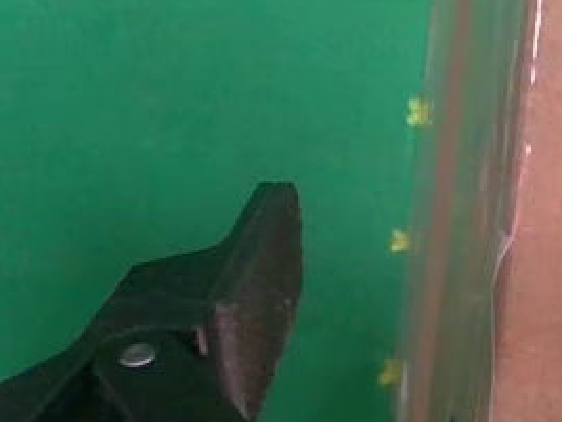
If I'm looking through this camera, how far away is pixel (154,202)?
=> 0.381 meters
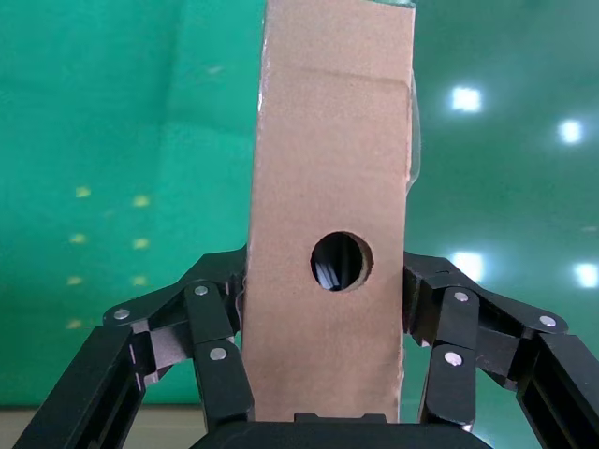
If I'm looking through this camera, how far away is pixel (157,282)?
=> 0.517 meters
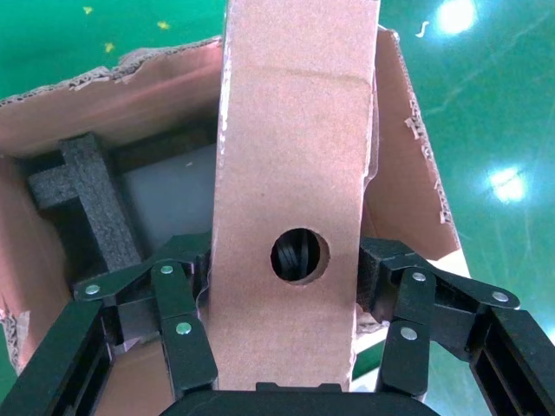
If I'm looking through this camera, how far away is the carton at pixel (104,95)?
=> 0.326 meters
